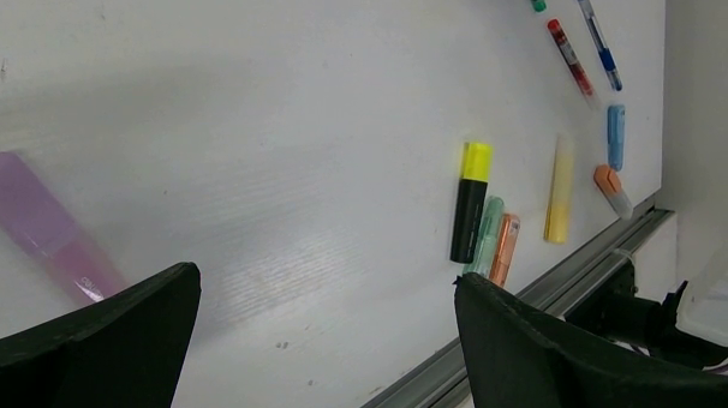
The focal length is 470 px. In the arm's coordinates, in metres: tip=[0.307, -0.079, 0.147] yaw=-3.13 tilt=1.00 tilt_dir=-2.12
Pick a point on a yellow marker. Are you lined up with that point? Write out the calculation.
Yellow marker: at (558, 215)
Where the gripper would land if lowered straight down: (171, 236)
Gap right in the image ≈ 0.412 m
Gap up in the image ≈ -0.005 m, ignoring height (the point only appears above the landing spot because of the viewpoint)
Image right, in the arm's axes = (cos(yaw), sin(yaw)) = (cos(-3.13), sin(-3.13)) = (-1.000, -0.012)
Image up, in the arm's axes = (-sin(yaw), cos(yaw)) = (0.012, -1.000)
Move = gap right × image right + gap up × image up = 0.412 × (-1.000, -0.012) + (-0.005) × (0.012, -1.000) = (-0.412, 0.000) m
Goal = tip + move = (0.307, -0.079) + (-0.412, 0.000) = (-0.105, -0.079) m
Length of the move = √((-0.412)² + 0.000²) = 0.412 m
Lined up (within 0.02 m)? 0.412 ≥ 0.02, so no
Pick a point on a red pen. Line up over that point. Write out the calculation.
Red pen: at (553, 25)
Where the gripper would land if lowered straight down: (171, 236)
Gap right in the image ≈ 0.384 m
Gap up in the image ≈ 0.189 m
Image right, in the arm's axes = (cos(yaw), sin(yaw)) = (cos(-3.13), sin(-3.13)) = (-1.000, -0.012)
Image up, in the arm's axes = (-sin(yaw), cos(yaw)) = (0.012, -1.000)
Move = gap right × image right + gap up × image up = 0.384 × (-1.000, -0.012) + 0.189 × (0.012, -1.000) = (-0.382, -0.194) m
Goal = tip + move = (0.307, -0.079) + (-0.382, -0.194) = (-0.075, -0.273) m
Length of the move = √((-0.382)² + (-0.194)²) = 0.428 m
Lined up already (within 0.02 m)? 0.428 ≥ 0.02, so no
